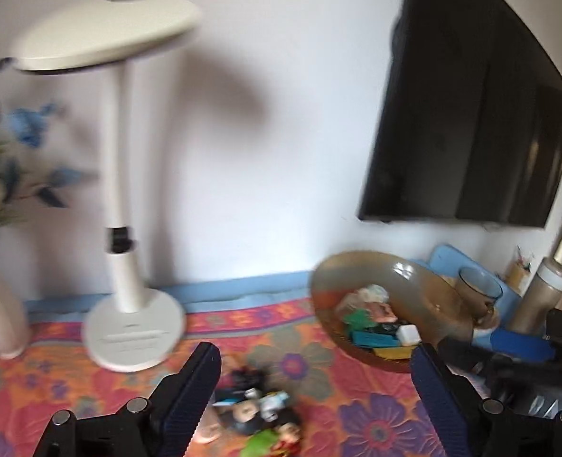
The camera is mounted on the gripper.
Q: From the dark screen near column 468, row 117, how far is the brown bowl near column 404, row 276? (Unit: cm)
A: about 33.1 cm
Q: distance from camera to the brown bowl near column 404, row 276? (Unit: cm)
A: about 50.4 cm
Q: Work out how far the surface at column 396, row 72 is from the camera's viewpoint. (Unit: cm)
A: about 35.9 cm
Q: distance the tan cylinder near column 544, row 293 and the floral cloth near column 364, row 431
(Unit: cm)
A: about 37.9 cm
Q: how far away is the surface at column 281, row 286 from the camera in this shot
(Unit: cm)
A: about 52.6 cm
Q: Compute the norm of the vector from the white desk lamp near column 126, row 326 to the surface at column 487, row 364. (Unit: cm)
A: about 41.2 cm
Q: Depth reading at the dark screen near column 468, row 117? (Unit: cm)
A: about 43.0 cm
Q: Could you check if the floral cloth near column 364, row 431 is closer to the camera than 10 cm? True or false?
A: false
